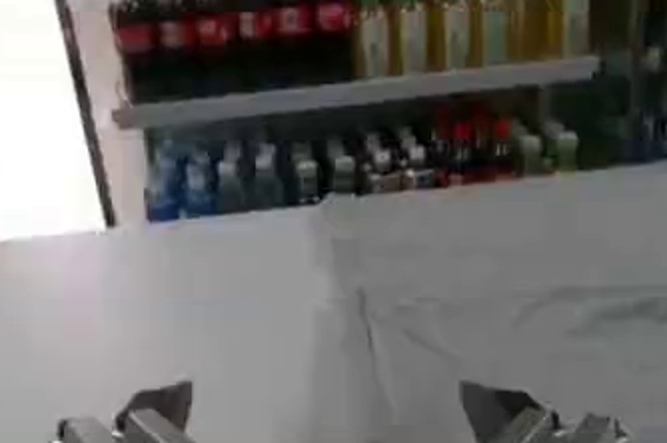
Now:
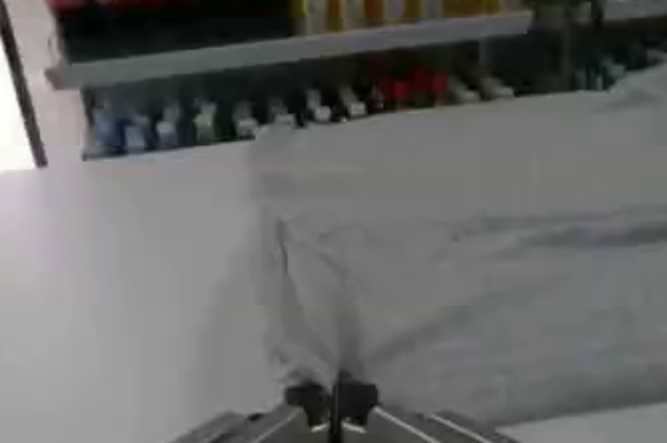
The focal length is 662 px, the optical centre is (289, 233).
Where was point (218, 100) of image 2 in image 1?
[278, 141]
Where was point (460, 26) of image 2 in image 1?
[524, 72]
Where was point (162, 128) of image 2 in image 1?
[223, 168]
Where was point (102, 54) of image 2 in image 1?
[167, 97]
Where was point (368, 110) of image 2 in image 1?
[427, 154]
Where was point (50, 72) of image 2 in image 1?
[116, 113]
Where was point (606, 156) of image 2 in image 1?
out of view
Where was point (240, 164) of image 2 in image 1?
[318, 228]
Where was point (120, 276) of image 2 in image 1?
[207, 349]
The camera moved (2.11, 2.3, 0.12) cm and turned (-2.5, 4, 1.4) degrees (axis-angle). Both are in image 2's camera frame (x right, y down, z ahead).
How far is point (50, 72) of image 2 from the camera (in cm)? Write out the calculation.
Match in image 1: (116, 113)
Lens distortion: small
Without the rotation = (116, 113) rotated by (2.5, -4, -1.4) degrees = (60, 85)
Shift in y = 85 - 72 = 13 px
Pixels from centre = 85 - 233 = -148 px
Depth = (focal length * move down - pixels from centre * move ahead) / shift = (662 * 2.3 - (-148) * 0.12) / 13 = (1522.6 - (-17.76)) / 13 = 1540.36 / 13 = 118.5 cm
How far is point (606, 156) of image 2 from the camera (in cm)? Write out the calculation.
Match in image 1: out of view, so can't triangulate
Estimated depth: about 39.4 cm
